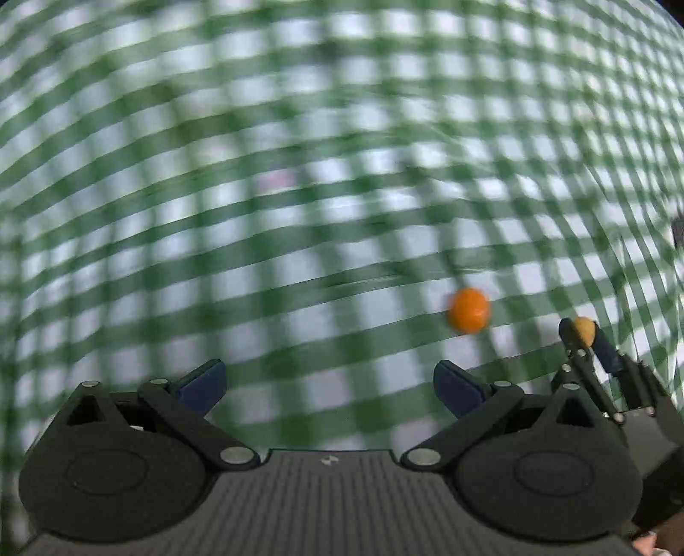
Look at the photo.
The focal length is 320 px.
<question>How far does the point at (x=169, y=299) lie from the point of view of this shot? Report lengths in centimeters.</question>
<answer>28.1 centimeters</answer>
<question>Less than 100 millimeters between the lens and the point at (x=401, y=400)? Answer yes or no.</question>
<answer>No</answer>
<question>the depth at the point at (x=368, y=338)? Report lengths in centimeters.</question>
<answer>26.6 centimeters</answer>
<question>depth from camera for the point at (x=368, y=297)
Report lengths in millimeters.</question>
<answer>280 millimeters</answer>
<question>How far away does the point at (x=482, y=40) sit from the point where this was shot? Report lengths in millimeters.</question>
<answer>284 millimeters</answer>
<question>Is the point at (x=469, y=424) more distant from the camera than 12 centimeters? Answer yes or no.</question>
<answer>No</answer>
